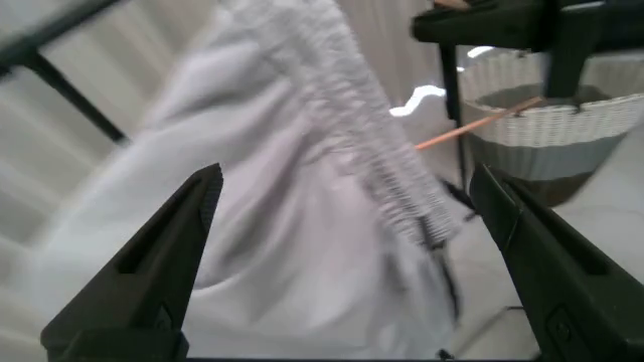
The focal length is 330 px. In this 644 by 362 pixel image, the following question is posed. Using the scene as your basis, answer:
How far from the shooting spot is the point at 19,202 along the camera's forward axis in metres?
1.082

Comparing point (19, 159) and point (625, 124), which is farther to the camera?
point (19, 159)

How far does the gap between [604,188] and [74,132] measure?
5.964 ft

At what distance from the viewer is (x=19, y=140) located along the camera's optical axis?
0.988 m

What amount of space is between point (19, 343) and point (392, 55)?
205.2 centimetres

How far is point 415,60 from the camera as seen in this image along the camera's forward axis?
169.1 cm

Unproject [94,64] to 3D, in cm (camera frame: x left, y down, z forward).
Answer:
(69.2, -36.3, 98.8)

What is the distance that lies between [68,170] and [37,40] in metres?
0.853

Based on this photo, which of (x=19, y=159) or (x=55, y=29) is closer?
(x=55, y=29)

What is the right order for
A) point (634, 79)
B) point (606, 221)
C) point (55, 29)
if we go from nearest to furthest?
point (55, 29), point (634, 79), point (606, 221)

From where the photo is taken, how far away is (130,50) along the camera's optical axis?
101.1 centimetres

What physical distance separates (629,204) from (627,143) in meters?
0.273

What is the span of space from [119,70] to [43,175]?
1.435ft

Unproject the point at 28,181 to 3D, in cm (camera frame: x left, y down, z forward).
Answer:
(95.6, -0.5, 105.8)

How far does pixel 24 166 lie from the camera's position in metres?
1.030

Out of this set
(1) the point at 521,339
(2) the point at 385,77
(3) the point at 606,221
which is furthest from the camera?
(2) the point at 385,77

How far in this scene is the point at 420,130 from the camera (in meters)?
1.694

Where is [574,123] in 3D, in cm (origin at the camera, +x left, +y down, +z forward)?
(-67.7, -16.0, 85.8)

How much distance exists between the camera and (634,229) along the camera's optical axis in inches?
40.64

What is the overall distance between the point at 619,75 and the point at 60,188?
5.951 ft

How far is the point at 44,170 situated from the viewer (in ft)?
3.499

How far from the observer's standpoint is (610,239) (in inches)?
40.97
